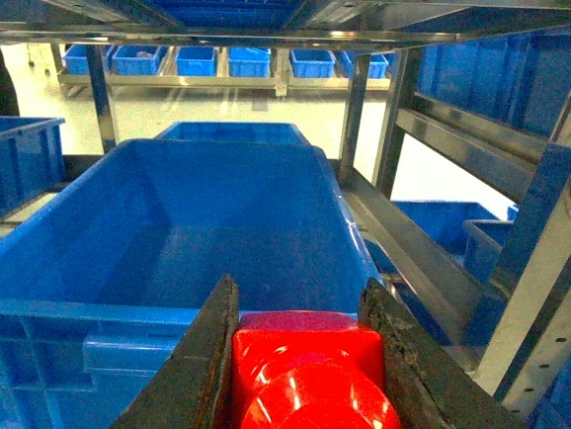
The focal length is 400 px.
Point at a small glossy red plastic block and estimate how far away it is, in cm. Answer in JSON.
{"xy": [308, 369], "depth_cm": 6.8}
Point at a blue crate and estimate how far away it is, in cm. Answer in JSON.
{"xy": [69, 344], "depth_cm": 27.8}
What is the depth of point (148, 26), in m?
0.554
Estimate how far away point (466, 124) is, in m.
0.788
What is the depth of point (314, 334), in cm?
7.9
